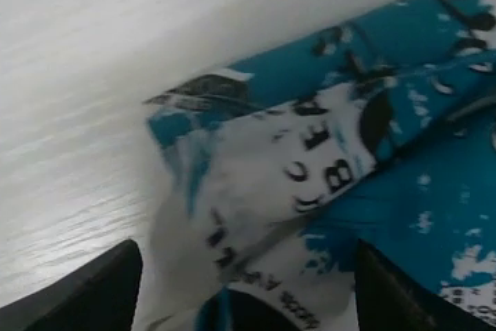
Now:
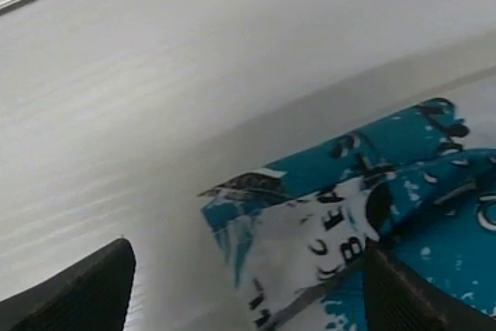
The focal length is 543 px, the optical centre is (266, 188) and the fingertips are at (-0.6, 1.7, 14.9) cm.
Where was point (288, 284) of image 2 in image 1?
[257, 217]
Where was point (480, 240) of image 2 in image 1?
[493, 167]
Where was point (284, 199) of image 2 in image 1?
[251, 109]
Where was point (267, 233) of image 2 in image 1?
[230, 153]
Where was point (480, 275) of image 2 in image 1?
[491, 209]
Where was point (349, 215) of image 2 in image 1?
[337, 133]
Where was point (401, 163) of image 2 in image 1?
[405, 65]
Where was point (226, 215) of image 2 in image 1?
[176, 129]
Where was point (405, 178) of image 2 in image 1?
[410, 86]
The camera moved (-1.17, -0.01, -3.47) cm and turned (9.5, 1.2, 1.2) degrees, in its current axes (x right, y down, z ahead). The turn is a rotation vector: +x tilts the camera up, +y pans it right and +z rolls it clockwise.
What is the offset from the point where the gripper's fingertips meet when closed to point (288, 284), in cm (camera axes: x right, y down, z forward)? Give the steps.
In image 1: (257, 217)
Lens distortion: small
Corrected for the turn = (257, 217) rotated by (-9.5, -1.2, -1.2) degrees = (247, 309)
Disparity in x = 247 - 288 = -41 px
Pixels from centre = 247 - 266 = -19 px
Depth = (focal length · move right - pixels from centre · move ahead) / disparity = (543 · (-1.17) - (-19) · (-3.47)) / (-41) = (-635.31 - 65.93) / (-41) = -701.24 / (-41) = 17.1 cm
Right of the camera = (x - centre x) · depth / focal length = (288 - 266) · 17.1 / 543 = 0.7 cm
Down from the camera = (y - centre y) · depth / focal length = (284 - 188) · 17.1 / 543 = 3.0 cm
Offset = (right, down, depth) - fingertips = (0.7, 3.0, 17.1) - (-0.6, 1.7, 14.9) = (1.3, 1.3, 2.2) cm
Between the fingers? no
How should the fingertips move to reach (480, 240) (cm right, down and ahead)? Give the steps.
In image 1: (493, 167)
Lens distortion: small
Corrected for the turn = (493, 167) rotated by (-9.5, -1.2, -1.2) degrees = (482, 253)
Disparity in y = 253 - 240 = 13 px
Pixels from centre = 253 - 188 = 65 px
Depth = (focal length · move down - pixels from centre · move ahead) / disparity = (543 · (-0.01) - 65 · (-3.47)) / 13 = (-5.43 - (-225.55)) / 13 = 220.12 / 13 = 16.9 cm
Right of the camera = (x - centre x) · depth / focal length = (480 - 266) · 16.9 / 543 = 6.7 cm
Down from the camera = (y - centre y) · depth / focal length = (240 - 188) · 16.9 / 543 = 1.6 cm
Offset = (right, down, depth) - fingertips = (6.7, 1.6, 16.9) - (-0.6, 1.7, 14.9) = (7.3, -0.1, 2.0) cm
Between the fingers? no
